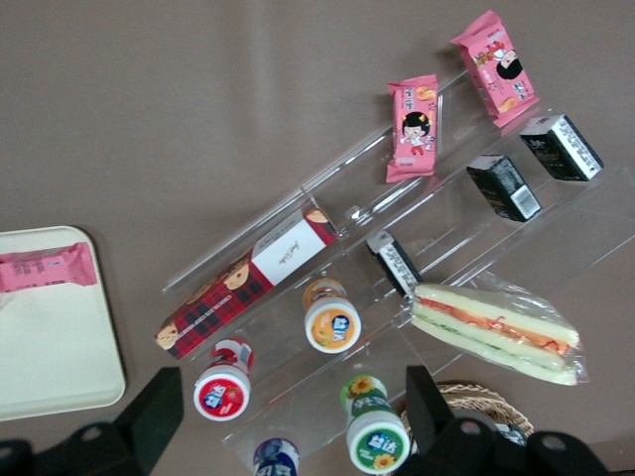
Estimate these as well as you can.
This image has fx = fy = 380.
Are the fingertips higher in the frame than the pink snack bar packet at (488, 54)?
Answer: no
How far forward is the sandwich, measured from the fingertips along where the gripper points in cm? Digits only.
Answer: 17.5
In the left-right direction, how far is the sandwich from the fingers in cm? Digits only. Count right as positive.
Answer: +17.6
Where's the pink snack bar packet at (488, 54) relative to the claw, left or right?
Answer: right
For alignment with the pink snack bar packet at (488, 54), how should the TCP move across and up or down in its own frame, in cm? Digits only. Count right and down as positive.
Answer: +19.9, -22.8
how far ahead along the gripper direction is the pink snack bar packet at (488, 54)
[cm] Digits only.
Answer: 31.3
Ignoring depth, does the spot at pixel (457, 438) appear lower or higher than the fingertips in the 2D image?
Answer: lower
